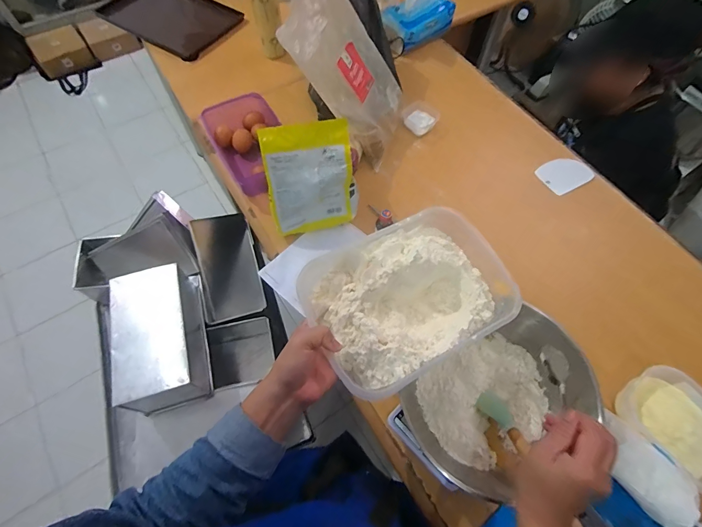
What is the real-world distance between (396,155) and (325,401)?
0.85 m

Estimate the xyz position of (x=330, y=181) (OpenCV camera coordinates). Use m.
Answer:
(-0.039, -0.152, 0.665)

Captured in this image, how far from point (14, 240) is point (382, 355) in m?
1.78

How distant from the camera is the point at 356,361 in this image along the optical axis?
0.41 m

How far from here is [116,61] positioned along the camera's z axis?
83.07 inches

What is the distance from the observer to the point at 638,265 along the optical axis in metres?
0.66

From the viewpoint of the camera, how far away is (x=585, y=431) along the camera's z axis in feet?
1.11

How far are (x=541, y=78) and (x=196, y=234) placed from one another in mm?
1937

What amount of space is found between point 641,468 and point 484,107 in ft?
2.63

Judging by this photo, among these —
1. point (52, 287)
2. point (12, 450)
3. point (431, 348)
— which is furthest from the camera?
point (52, 287)

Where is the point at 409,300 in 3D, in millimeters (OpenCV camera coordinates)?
(77, 49, 475)

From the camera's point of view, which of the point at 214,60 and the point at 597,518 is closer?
the point at 597,518

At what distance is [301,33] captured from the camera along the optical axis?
63.1 centimetres

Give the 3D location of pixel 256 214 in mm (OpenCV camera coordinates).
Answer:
(-201, -104, 760)

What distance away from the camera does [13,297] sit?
143.4cm

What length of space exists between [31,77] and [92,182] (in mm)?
847

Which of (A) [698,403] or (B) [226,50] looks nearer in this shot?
(A) [698,403]

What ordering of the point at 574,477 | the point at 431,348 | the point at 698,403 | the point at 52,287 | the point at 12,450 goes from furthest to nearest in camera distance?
the point at 52,287 > the point at 12,450 > the point at 698,403 > the point at 431,348 > the point at 574,477

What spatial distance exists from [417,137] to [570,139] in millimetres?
647

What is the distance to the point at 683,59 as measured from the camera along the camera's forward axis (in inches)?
32.54

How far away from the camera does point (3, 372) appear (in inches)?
51.43

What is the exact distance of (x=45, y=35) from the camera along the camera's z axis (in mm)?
1980

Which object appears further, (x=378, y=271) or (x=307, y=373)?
(x=378, y=271)
